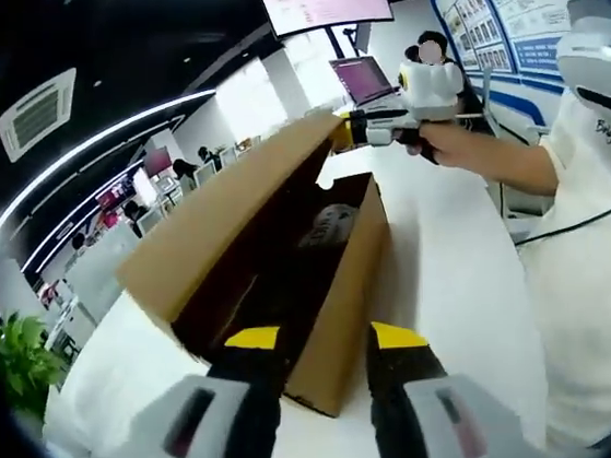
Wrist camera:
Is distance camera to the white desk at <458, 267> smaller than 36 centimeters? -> yes
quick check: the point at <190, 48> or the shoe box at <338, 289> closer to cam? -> shoe box at <338, 289>
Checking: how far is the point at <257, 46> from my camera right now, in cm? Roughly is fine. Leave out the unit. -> 365
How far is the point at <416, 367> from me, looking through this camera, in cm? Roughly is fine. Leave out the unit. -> 7
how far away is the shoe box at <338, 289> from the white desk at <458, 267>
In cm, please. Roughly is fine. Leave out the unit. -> 16
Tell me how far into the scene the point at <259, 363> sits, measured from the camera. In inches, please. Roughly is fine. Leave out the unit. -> 3
